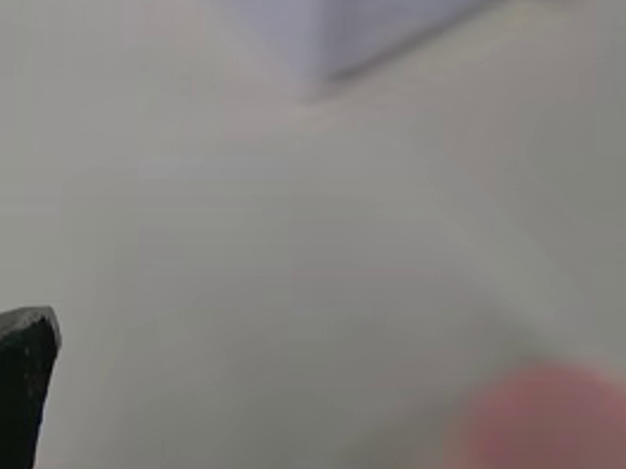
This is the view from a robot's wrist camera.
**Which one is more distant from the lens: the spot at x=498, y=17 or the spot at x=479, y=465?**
The spot at x=498, y=17.

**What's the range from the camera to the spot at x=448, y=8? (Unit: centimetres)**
About 28.9 centimeters.

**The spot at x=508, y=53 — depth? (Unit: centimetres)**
About 29.7 centimeters.

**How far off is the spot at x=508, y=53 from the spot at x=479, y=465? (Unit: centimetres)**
About 14.8 centimeters.

